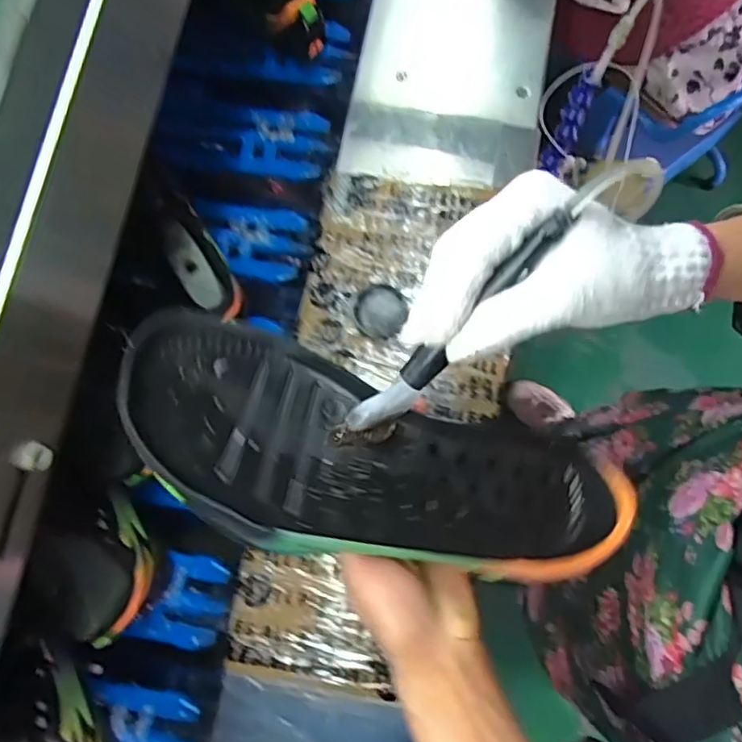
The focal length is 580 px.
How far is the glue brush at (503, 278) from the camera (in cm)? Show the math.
Edge pixels: (336, 436), (657, 162)
Real size parallel to the image plane ≈ 21.5 cm
Size in the image = sqrt((657 - 336)^2 + (436 - 162)^2) = 422 px
Depth = focal length * real size / size in the image = 580 * 21.5 / 422 = 29.5 cm
